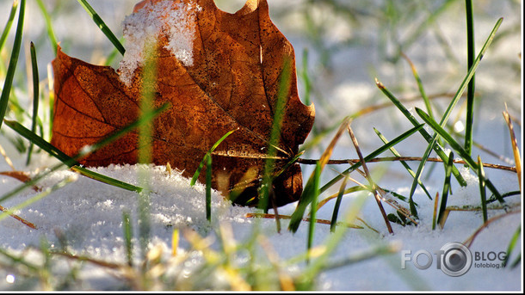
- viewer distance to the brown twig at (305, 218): 22 cm.
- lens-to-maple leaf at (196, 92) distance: 22 cm.
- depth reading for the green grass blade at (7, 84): 22 cm.
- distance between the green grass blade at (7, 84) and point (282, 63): 9 cm.
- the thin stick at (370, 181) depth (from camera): 22 cm.
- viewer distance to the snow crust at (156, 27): 22 cm.
